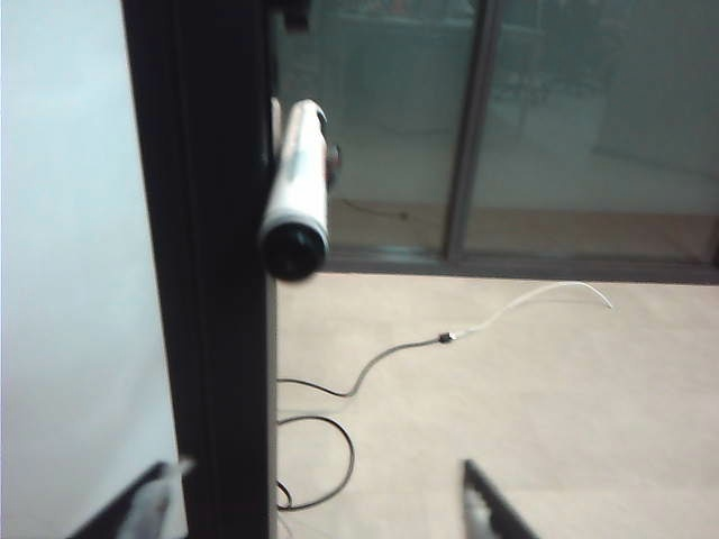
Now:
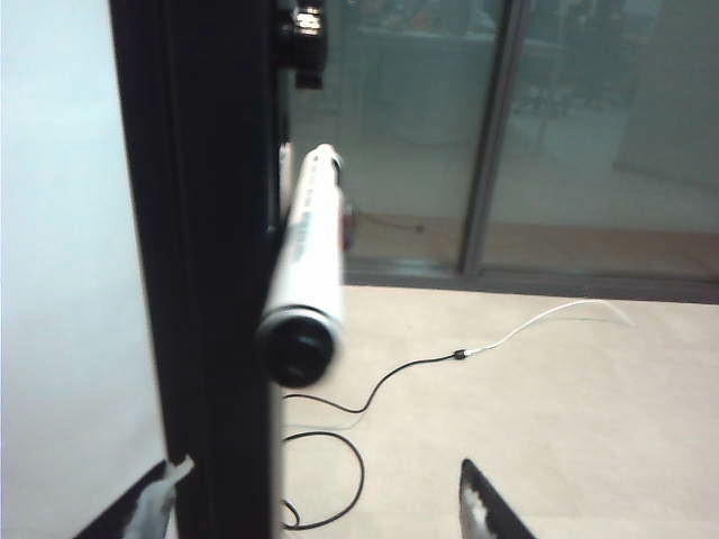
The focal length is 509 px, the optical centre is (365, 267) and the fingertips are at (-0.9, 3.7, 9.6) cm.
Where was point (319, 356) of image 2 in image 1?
[311, 256]
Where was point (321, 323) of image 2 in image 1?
[314, 229]
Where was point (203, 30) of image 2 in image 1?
out of view
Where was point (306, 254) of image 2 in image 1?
[297, 177]
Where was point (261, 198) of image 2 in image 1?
[255, 126]
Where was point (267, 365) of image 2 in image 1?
[266, 258]
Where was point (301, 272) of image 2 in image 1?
[294, 190]
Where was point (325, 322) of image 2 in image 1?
[317, 229]
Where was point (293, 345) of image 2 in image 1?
[290, 243]
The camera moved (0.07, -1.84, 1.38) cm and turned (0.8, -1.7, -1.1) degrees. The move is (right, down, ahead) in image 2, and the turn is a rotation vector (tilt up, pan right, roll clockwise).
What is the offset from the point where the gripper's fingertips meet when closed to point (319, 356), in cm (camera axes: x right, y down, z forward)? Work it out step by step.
In image 1: (311, 256)
Lens distortion: small
Corrected for the turn = (311, 256) rotated by (-0.8, 1.7, 1.1) degrees = (326, 262)
Shift in y = 262 - 356 = -94 px
Pixels from centre = 262 - 267 = -5 px
Depth = (focal length × move down - pixels from centre × move ahead) / shift = (509 × (-1.84) - (-5) × 1.38) / (-94) = (-936.56 - (-6.9)) / (-94) = -929.66 / (-94) = 9.9 cm
Right of the camera = (x - centre x) × depth / focal length = (319 - 365) × 9.9 / 509 = -0.9 cm
Down from the camera = (y - centre y) × depth / focal length = (356 - 267) × 9.9 / 509 = 1.7 cm
Offset = (right, down, depth) - fingertips = (-0.9, 1.7, 9.9) - (-0.9, 3.7, 9.6) = (0.0, -2.0, 0.3) cm
Would the fingertips close on that exact spot? maybe
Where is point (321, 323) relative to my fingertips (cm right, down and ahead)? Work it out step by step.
In image 1: (314, 229)
Lens distortion: small
Corrected for the turn = (314, 229) rotated by (-0.8, 1.7, 1.1) degrees = (330, 235)
Shift in y = 235 - 323 = -88 px
Pixels from centre = 235 - 267 = -32 px
Depth = (focal length × move down - pixels from centre × move ahead) / shift = (509 × (-1.84) - (-32) × 1.38) / (-88) = (-936.56 - (-44.16)) / (-88) = -892.4 / (-88) = 10.1 cm
Right of the camera = (x - centre x) × depth / focal length = (321 - 365) × 10.1 / 509 = -0.9 cm
Down from the camera = (y - centre y) × depth / focal length = (323 - 267) × 10.1 / 509 = 1.1 cm
Offset = (right, down, depth) - fingertips = (-0.9, 1.1, 10.1) - (-0.9, 3.7, 9.6) = (0.0, -2.6, 0.5) cm
Would the fingertips close on that exact spot? no
